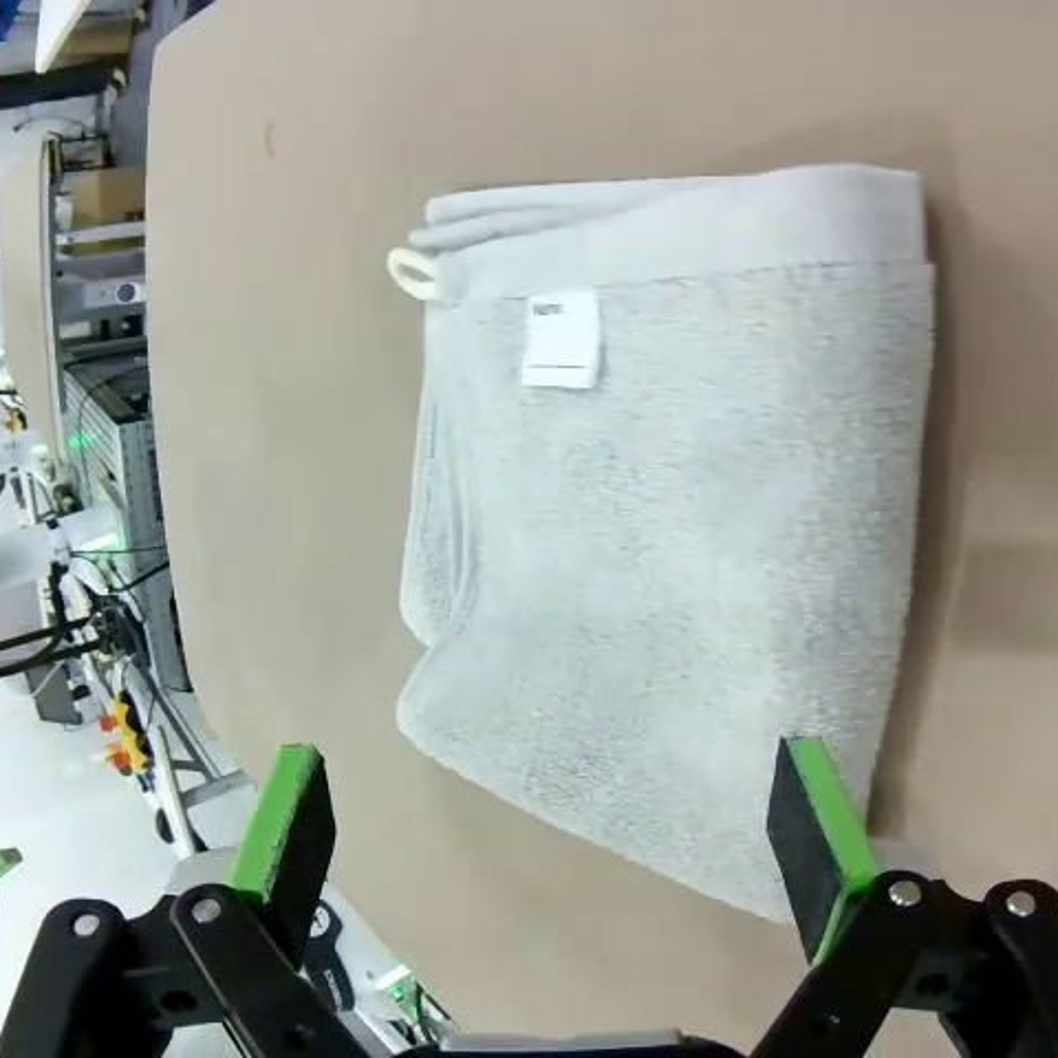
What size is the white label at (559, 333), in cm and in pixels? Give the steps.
Actual span ≈ 2.5 cm
Edges: (559, 294), (559, 386)
Span in the image = 386 - 294 = 92 px
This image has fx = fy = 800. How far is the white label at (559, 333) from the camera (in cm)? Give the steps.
Depth = focal length × actual span / span in the image = 800 × 2.5 / 92 = 21.7 cm
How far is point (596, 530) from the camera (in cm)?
21.7
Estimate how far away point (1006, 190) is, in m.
0.129
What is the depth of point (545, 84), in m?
0.215
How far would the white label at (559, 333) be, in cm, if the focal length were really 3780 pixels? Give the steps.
Depth = focal length × actual span / span in the image = 3780 × 2.5 / 92 = 102.7 cm
